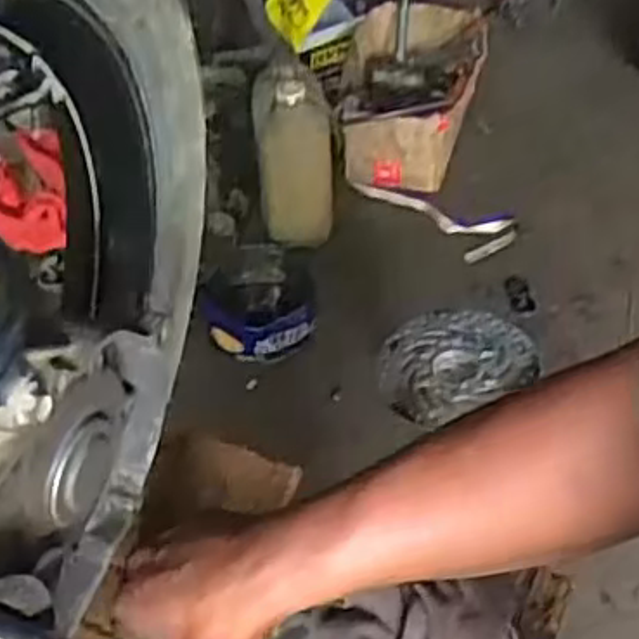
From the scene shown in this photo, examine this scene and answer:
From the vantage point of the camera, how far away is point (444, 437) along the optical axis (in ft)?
1.643

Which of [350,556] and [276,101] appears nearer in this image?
[350,556]

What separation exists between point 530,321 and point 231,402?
0.516 meters

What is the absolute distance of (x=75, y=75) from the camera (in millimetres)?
469

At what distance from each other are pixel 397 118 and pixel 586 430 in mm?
1458

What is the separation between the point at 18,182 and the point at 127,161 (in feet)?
4.355

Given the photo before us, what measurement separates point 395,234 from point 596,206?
43.9cm

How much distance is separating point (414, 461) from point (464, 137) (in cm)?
156.5

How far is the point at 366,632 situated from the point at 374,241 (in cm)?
130.7

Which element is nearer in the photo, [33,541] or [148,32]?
[33,541]

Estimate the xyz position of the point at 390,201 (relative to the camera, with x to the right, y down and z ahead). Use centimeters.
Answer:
(13.0, -21.5, 197.4)

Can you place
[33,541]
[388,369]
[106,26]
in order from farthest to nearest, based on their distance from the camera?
1. [388,369]
2. [106,26]
3. [33,541]

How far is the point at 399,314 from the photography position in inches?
69.81

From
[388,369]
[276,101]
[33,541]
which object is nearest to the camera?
[33,541]

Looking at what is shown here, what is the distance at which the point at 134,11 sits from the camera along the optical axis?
462 mm

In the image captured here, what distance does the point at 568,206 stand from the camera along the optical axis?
6.525 ft

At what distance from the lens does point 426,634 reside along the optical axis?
51.0cm

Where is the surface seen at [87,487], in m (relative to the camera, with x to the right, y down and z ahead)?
(-0.100, 0.072, 0.426)

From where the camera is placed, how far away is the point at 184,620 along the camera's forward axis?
513mm

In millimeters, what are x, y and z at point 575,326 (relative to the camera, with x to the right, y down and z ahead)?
(419, 17, 1726)

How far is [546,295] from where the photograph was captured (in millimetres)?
1765

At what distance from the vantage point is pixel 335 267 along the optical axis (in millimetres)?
1675

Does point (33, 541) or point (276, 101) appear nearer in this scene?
point (33, 541)
